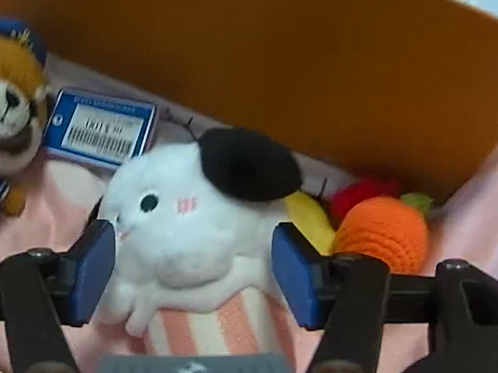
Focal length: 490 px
[request] After a quarter turn clockwise of the image, which of the brown plush or the black beret lies closer to the right edge?
[reply] the brown plush
[request] Suppose a coordinate system puts the black beret at a higher x than the orange crochet fruit @ (384, 232). Toward which image side, left or right, does x increase?
[reply] left
[request] If a zoomed-in crop is centered on the blue price tag @ (102, 127) and I want it on the brown plush instead, which way do I slide the crop, left or right?
[reply] left
[request] Would nudging the brown plush leftward in the camera's view give it more room from the black beret?
[reply] yes
[request] Scanning the photo bottom row first and moving up, which gets encountered later, the black beret or the orange crochet fruit @ (384, 232)?
[reply] the black beret
[request] Were the blue price tag @ (102, 127) and the orange crochet fruit @ (384, 232) swapped, would the camera then see the blue price tag @ (102, 127) to the right or left of the orange crochet fruit @ (384, 232)?
[reply] right
